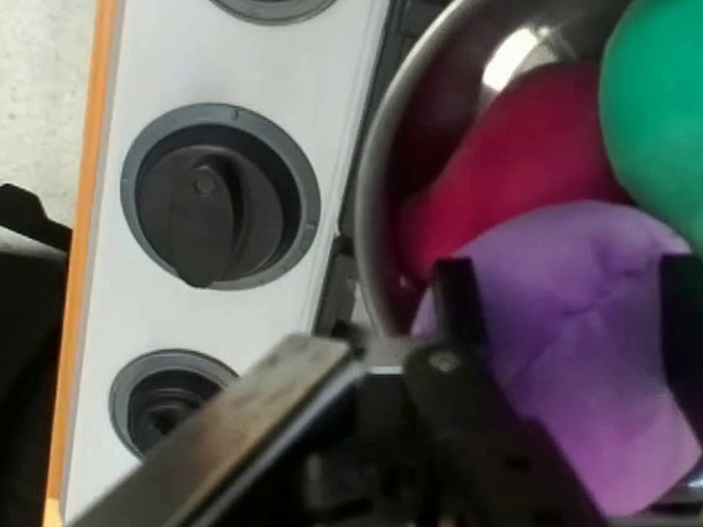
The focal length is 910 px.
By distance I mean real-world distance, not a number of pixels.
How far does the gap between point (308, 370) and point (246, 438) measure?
1.5cm

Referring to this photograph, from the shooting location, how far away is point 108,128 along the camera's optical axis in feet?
0.837

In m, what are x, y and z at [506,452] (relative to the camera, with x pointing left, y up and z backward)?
(-0.017, -0.020, -0.098)

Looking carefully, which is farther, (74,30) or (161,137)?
(74,30)

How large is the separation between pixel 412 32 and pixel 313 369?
0.122 meters

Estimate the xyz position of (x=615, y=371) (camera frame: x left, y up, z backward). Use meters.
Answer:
(-0.046, -0.019, -0.154)

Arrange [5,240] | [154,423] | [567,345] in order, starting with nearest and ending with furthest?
[567,345], [154,423], [5,240]

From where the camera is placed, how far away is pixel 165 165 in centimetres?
24.5

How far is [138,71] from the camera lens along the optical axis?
0.802 ft

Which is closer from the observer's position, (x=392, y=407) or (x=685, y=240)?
(x=392, y=407)

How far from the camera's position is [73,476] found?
30.3 cm

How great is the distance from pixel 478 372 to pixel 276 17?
136mm

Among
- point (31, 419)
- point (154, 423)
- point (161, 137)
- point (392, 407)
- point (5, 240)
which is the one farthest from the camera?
point (5, 240)

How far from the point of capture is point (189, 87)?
0.797 ft

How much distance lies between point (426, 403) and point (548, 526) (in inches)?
1.20

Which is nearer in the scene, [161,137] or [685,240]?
[685,240]

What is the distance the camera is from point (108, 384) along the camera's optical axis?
0.935 ft

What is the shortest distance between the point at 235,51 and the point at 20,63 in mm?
656

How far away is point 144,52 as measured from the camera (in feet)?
0.793

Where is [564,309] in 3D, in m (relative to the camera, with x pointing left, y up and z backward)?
(-0.037, -0.008, -0.154)

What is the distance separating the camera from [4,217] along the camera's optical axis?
2.823ft

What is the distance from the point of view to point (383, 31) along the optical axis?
22.9 cm

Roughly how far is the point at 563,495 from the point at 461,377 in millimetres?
31
